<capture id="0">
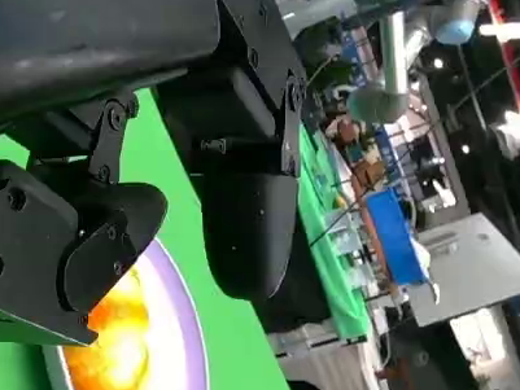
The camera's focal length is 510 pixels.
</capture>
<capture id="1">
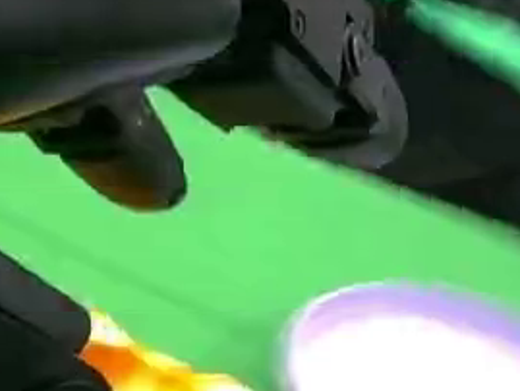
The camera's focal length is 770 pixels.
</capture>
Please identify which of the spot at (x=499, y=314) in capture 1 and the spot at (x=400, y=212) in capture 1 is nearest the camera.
the spot at (x=499, y=314) in capture 1
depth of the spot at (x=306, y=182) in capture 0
1087 mm
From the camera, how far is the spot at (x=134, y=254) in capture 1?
367 mm
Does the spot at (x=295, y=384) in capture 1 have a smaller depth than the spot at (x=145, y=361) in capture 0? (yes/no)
yes
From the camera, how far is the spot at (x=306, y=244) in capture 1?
439 mm
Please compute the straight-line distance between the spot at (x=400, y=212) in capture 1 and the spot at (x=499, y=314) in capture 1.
182 mm
